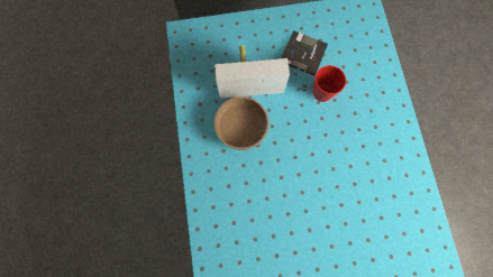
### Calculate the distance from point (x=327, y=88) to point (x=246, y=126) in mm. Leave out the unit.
254

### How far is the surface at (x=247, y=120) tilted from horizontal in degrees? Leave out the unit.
0

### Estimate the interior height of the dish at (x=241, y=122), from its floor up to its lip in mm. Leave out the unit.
47

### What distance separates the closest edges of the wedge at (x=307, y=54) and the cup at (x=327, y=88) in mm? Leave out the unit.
23

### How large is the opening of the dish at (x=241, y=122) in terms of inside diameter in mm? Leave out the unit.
134

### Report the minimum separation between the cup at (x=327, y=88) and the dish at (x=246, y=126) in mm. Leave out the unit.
143

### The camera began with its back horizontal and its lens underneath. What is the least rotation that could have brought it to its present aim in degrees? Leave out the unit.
11

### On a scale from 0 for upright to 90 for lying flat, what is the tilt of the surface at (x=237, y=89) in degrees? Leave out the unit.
0

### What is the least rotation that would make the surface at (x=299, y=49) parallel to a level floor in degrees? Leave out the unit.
8

